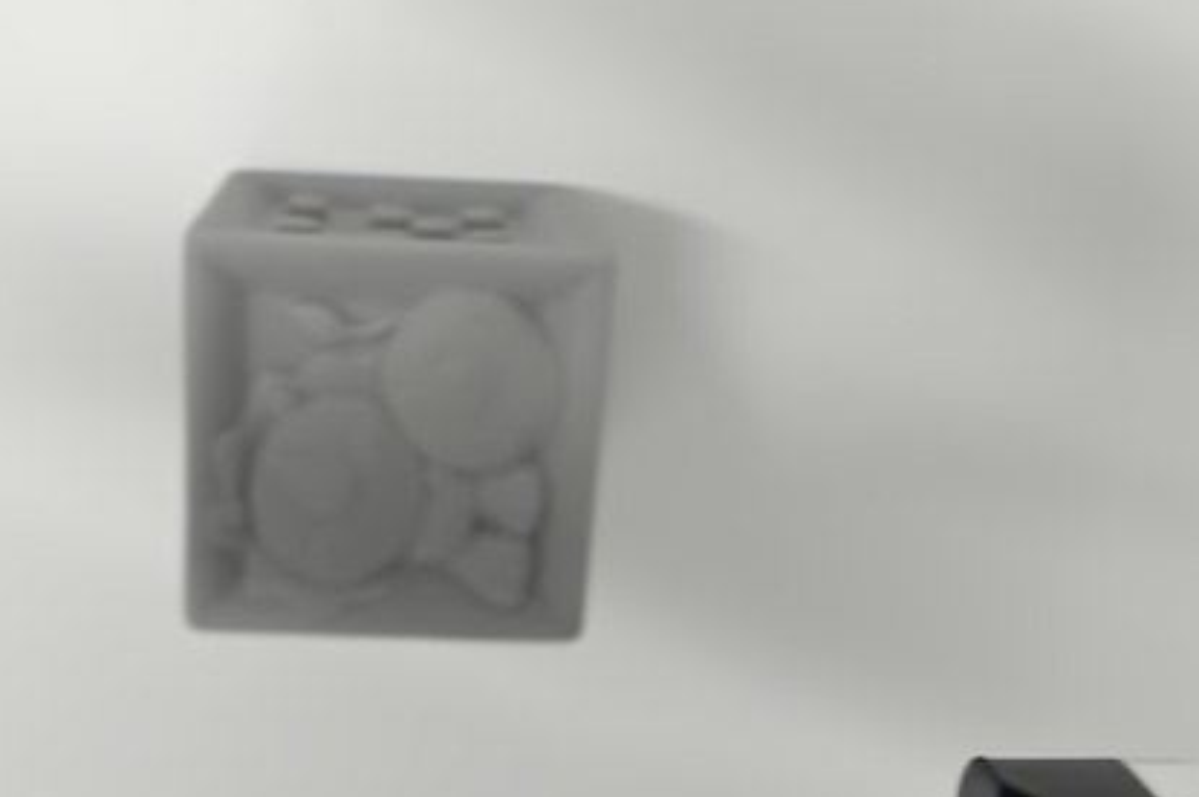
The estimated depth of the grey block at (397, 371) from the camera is 18.7 centimetres.
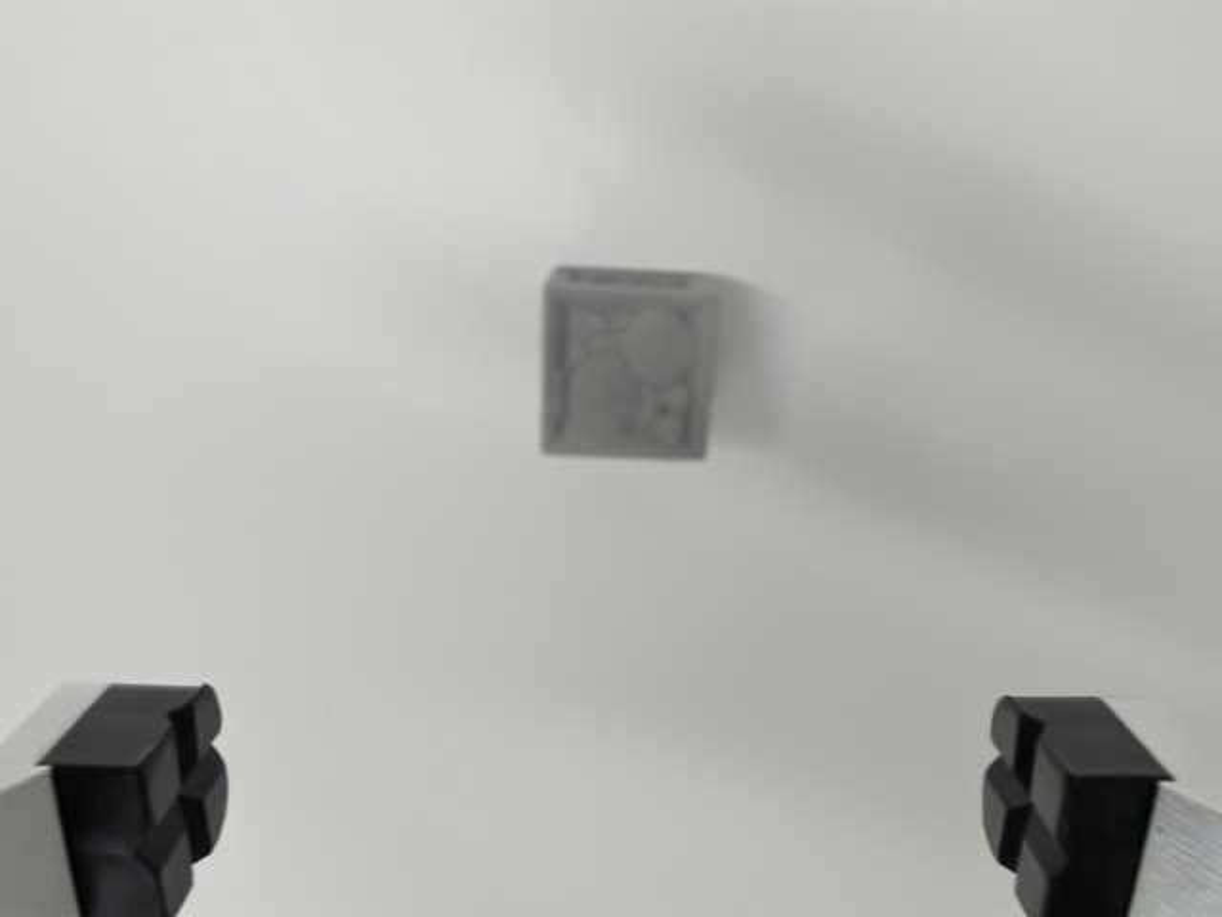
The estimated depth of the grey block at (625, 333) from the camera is 30.0 centimetres.
